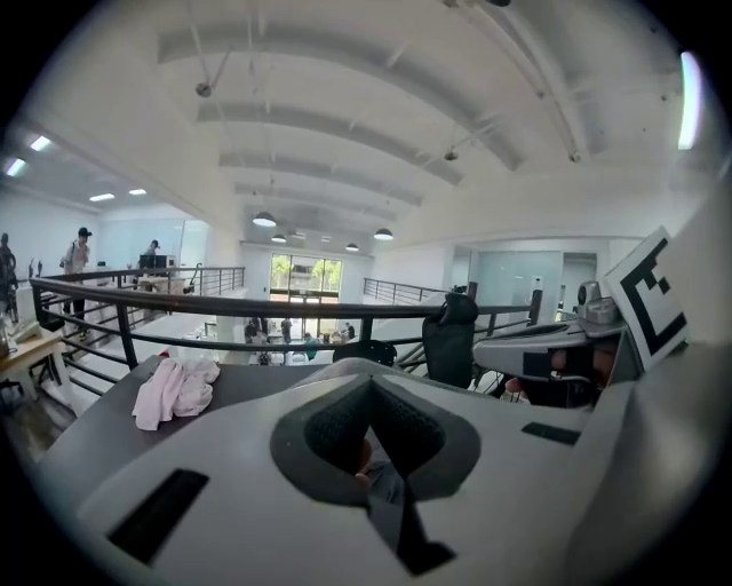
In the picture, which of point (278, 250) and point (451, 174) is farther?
point (278, 250)

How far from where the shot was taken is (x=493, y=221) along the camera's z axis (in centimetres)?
309.7

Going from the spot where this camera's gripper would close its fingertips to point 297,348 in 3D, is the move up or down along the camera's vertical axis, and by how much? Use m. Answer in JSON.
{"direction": "down", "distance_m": 0.262}

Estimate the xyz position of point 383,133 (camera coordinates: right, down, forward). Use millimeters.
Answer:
(295, -2867, 2514)

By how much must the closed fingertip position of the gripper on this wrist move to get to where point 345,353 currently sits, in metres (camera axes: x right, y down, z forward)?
(-0.106, 0.238, 0.643)

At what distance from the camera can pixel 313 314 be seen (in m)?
0.807

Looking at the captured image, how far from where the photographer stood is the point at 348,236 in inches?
259.27

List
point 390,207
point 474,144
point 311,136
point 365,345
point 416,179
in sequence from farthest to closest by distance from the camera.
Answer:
point 390,207 → point 416,179 → point 311,136 → point 474,144 → point 365,345

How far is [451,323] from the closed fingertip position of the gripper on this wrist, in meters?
0.881

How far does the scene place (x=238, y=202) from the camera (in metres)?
4.410

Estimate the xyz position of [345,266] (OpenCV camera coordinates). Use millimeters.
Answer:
(-861, -924, 6767)

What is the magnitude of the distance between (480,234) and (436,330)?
3678 millimetres

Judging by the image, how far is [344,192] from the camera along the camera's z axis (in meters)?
4.607

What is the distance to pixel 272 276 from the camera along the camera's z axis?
20.519 ft

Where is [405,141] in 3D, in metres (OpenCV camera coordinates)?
(0.721, -2.825, 2.648)

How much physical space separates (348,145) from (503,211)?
3.481 metres

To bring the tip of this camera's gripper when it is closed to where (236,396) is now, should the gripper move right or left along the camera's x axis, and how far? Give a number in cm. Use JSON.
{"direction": "left", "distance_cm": 44.3}

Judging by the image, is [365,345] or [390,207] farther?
[390,207]

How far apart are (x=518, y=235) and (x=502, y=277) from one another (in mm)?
1881

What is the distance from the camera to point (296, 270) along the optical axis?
642.6cm

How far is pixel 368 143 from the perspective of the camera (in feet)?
8.785

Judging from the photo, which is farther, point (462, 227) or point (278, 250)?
point (278, 250)

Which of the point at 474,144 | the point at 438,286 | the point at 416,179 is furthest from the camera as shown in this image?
the point at 438,286

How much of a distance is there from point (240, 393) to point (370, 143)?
3852 millimetres

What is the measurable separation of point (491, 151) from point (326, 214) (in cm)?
503.4

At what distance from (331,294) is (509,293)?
20.013 feet

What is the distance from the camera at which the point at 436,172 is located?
329.6cm
